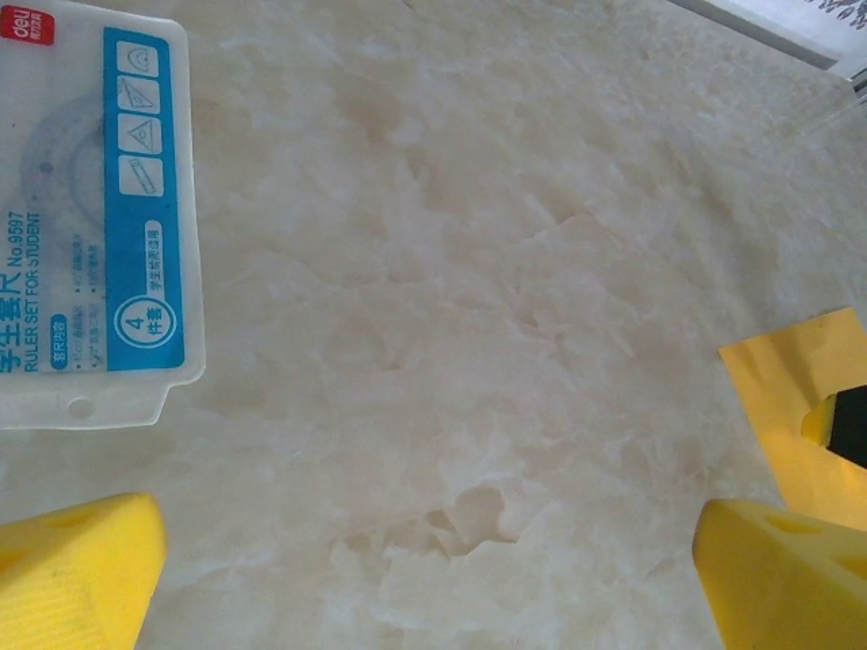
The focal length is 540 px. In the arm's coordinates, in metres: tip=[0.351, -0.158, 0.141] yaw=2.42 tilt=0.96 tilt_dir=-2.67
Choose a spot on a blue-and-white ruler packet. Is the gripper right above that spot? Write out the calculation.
Blue-and-white ruler packet: pixel (96, 217)
Going straight down, the gripper lands at: (271, 541)
Gap right in the image ≈ -0.082 m
Gap up in the image ≈ 0.116 m
Image right, in the arm's axes = (cos(yaw), sin(yaw)) = (cos(2.42), sin(2.42)) = (-0.751, 0.661)
Image up, in the arm's axes = (-sin(yaw), cos(yaw)) = (-0.661, -0.751)
Move = gap right * image right + gap up * image up = -0.082 * (-0.751, 0.661) + 0.116 * (-0.661, -0.751) = (-0.015, -0.141) m
Goal = tip + move = (0.351, -0.158) + (-0.015, -0.141) = (0.336, -0.299) m
Length of the move = sqrt((-0.015)^2 + (-0.141)^2) = 0.142 m
Lined up (within 0.02 m)? 0.142 >= 0.02, so no
